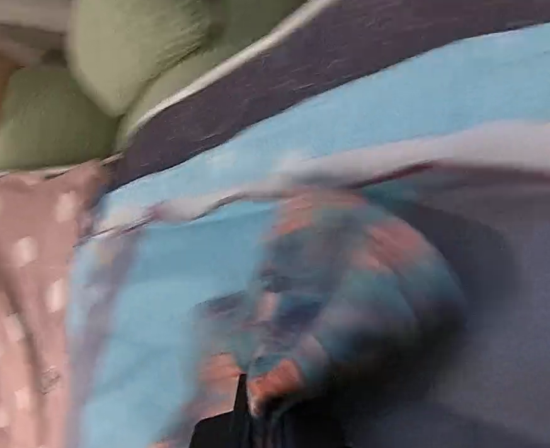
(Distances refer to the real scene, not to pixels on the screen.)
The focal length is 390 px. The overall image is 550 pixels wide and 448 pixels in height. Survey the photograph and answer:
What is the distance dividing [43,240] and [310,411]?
944 mm

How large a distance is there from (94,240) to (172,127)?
0.19 m

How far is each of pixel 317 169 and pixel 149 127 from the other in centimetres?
39.4

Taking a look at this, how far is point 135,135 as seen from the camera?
0.55m

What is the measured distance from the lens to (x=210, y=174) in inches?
9.92

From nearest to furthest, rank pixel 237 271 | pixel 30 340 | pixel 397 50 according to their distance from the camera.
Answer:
pixel 397 50 < pixel 237 271 < pixel 30 340

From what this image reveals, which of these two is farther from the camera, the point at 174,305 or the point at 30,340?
the point at 30,340

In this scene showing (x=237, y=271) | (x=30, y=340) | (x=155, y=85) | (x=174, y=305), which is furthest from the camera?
(x=30, y=340)

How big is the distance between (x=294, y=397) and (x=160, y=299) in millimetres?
151

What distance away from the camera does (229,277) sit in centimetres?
18.2

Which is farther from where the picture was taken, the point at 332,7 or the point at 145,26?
the point at 145,26

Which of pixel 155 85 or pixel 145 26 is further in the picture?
pixel 155 85

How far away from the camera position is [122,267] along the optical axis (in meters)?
0.33

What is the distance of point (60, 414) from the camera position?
2.202ft

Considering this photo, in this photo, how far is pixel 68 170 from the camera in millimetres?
862

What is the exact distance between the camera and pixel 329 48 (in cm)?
20.0

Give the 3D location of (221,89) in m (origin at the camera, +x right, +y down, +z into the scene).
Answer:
(-0.048, -0.125, 0.339)

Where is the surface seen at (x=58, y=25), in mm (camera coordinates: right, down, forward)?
(-636, -630, 932)

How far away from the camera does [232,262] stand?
0.18m

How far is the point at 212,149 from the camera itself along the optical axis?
0.27 meters

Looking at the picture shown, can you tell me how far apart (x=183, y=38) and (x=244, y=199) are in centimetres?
47.5

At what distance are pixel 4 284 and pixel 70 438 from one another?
74.4cm

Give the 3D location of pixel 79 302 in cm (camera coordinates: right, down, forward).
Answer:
(-25.3, 9.4, 44.8)
